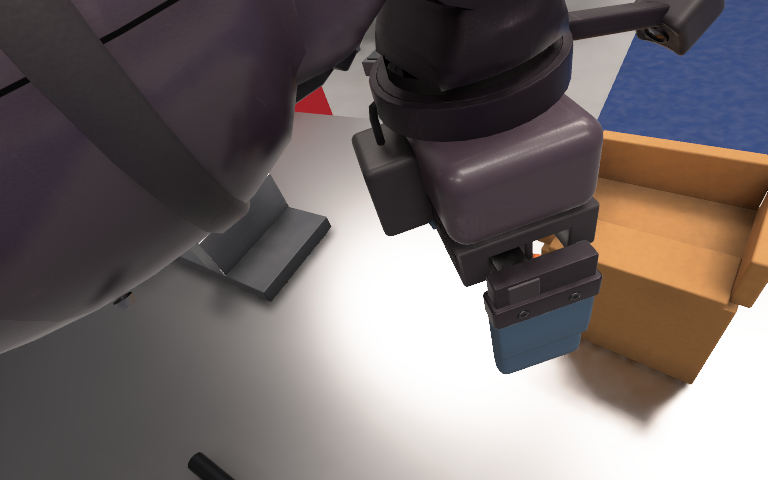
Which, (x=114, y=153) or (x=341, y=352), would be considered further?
(x=341, y=352)

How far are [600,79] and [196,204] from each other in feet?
8.584

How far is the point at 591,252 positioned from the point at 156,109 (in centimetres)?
13.5

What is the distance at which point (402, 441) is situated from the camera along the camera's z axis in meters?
0.438

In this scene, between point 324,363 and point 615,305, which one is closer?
point 615,305

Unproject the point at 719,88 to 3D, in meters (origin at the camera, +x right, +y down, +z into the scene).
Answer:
(1.553, -0.701, 1.940)

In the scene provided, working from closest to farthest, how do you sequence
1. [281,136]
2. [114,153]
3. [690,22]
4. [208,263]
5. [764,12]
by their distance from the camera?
[114,153] → [281,136] → [690,22] → [208,263] → [764,12]

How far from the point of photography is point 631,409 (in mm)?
403

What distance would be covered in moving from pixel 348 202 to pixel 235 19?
2.172ft

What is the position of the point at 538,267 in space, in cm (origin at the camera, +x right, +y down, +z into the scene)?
(5.3, 1.0, 14.5)

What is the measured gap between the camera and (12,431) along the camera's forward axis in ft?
1.907

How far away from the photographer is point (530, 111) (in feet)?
0.421

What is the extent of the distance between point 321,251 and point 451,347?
268mm

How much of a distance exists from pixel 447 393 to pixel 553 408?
108mm

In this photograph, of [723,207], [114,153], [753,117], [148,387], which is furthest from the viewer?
[753,117]

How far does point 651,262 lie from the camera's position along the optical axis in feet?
1.150

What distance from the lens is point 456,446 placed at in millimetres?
421

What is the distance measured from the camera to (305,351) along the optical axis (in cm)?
54.5

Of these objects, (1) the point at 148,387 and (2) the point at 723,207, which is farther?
(1) the point at 148,387

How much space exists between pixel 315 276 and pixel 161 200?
56.5 centimetres

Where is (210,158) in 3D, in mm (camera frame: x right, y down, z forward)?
(-32, -15, 76)

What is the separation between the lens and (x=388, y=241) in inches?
25.19

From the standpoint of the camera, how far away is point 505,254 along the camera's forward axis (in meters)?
0.153
